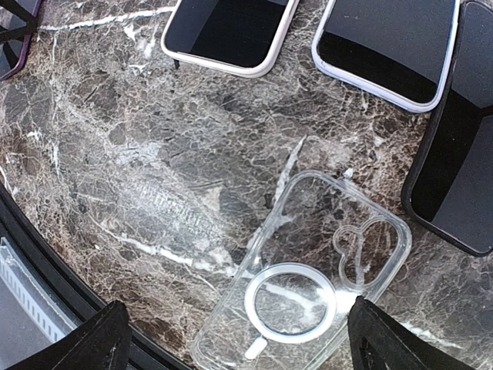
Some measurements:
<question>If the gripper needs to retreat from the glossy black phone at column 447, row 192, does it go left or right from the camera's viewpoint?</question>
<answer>left</answer>
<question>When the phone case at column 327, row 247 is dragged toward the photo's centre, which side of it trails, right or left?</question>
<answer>right</answer>
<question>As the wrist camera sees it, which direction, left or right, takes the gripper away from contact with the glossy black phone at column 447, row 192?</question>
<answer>left</answer>
